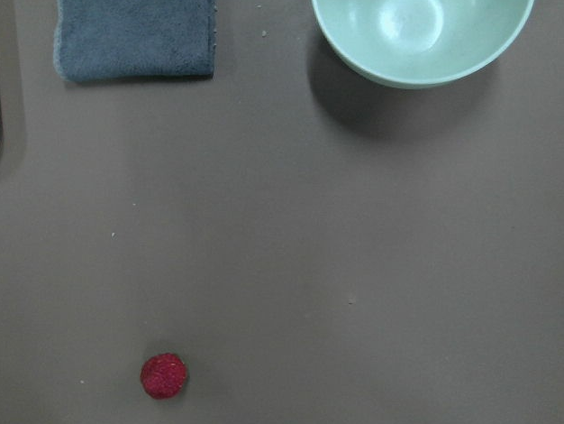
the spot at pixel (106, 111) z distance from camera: 13.0 inches
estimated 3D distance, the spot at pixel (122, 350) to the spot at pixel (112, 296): 1.7 inches
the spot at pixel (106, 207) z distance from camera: 12.9 inches
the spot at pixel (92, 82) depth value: 13.0 inches
